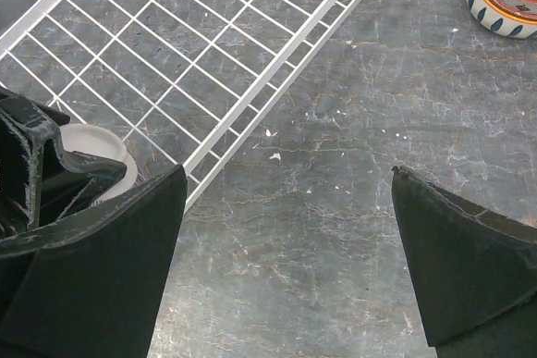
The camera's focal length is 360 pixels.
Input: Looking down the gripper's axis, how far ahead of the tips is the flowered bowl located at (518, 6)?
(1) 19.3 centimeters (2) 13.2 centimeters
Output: (1)
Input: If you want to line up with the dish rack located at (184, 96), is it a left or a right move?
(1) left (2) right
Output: (1)
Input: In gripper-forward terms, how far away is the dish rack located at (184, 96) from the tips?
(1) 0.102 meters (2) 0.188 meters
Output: (2)
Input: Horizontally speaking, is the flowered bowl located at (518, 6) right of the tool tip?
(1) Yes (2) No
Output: (1)
